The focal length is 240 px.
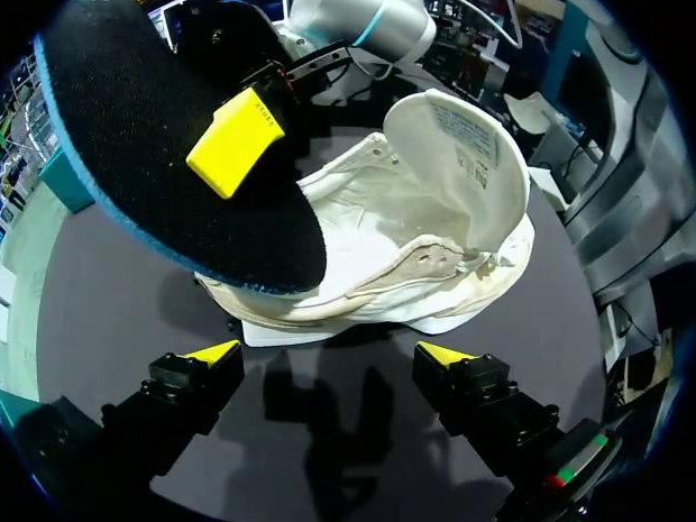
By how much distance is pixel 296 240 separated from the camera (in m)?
0.108

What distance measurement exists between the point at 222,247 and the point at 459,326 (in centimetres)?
19.9

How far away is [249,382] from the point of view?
6.43 inches

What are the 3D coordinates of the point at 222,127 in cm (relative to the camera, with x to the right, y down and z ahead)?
(-4.3, -4.6, 6.4)

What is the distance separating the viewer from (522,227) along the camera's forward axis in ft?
0.559

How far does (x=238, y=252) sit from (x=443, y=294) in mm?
129

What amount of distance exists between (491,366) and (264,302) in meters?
0.103

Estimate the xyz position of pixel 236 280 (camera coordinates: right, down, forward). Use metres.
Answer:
(-0.034, 0.006, 0.066)

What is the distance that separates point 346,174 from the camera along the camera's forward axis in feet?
0.472

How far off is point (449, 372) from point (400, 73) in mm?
666

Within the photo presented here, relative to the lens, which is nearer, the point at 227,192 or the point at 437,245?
the point at 227,192

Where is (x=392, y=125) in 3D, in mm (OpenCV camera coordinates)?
(22, -67, 102)

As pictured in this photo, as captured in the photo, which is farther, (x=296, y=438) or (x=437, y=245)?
(x=296, y=438)

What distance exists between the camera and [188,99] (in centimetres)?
6.0

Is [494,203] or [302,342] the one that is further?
[302,342]

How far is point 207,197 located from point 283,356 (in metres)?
0.148

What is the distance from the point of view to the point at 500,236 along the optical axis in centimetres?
9.6

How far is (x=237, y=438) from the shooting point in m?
0.139

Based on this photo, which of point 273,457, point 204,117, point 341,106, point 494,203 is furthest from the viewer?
point 341,106

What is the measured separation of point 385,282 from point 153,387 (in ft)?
0.338

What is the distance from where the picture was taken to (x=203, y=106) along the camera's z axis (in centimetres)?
6.7

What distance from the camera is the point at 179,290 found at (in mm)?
193

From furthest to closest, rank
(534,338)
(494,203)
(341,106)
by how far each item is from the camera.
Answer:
(341,106) → (534,338) → (494,203)
